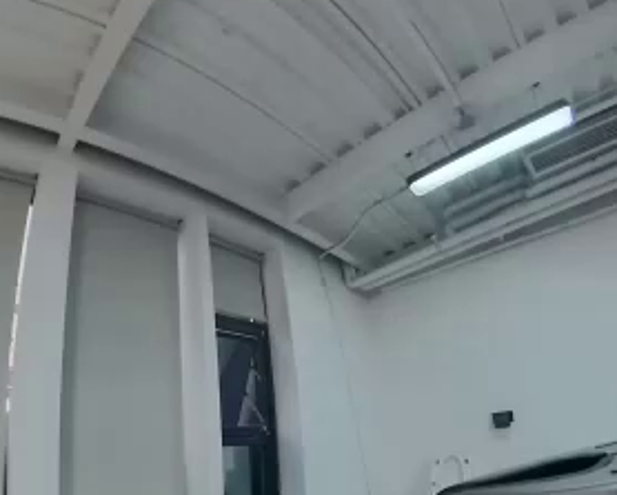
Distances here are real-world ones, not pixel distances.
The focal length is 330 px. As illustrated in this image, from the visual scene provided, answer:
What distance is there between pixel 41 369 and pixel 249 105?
1900 mm

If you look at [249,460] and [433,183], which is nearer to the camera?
[249,460]

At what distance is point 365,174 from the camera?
2536 mm

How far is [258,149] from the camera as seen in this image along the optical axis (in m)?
2.415

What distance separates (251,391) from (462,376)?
1.972m

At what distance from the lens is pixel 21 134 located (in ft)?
4.773

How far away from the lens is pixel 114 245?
183.2cm

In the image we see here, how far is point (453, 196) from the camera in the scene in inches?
132.10

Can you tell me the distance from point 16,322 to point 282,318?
1921mm

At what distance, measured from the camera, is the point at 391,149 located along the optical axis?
8.116ft

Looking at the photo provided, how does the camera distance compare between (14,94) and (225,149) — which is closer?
(14,94)

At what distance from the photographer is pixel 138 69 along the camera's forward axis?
168.0 cm

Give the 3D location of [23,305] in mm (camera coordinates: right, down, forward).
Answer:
(-1232, 182, 1117)

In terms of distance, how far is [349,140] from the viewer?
8.497ft

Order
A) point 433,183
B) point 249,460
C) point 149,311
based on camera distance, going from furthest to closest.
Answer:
point 433,183, point 249,460, point 149,311

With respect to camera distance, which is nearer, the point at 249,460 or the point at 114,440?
the point at 114,440

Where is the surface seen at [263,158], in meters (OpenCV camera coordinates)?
(-0.298, -0.635, 2.502)

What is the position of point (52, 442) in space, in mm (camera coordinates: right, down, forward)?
(-1012, 771, 927)

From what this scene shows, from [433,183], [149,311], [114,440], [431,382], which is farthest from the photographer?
[431,382]

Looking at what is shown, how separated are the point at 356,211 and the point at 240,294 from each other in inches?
51.75

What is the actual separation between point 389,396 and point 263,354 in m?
1.534

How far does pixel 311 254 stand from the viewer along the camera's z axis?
330.6 centimetres

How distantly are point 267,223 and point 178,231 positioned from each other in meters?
0.806
